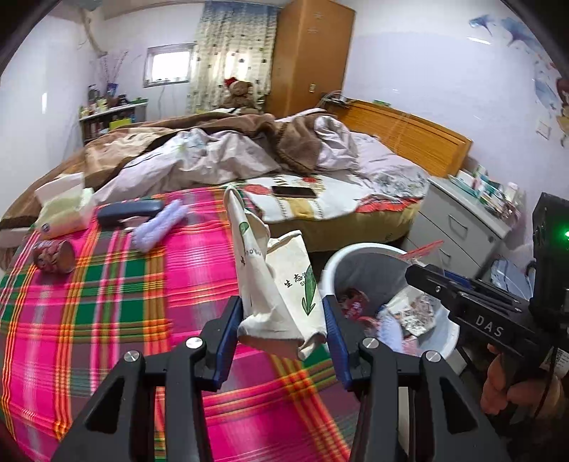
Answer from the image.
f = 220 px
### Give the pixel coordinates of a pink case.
This photo doesn't show any pink case.

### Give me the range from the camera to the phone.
76.5 cm

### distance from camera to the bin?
36.1 cm

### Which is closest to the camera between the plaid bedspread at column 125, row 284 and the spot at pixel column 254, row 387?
the spot at pixel column 254, row 387

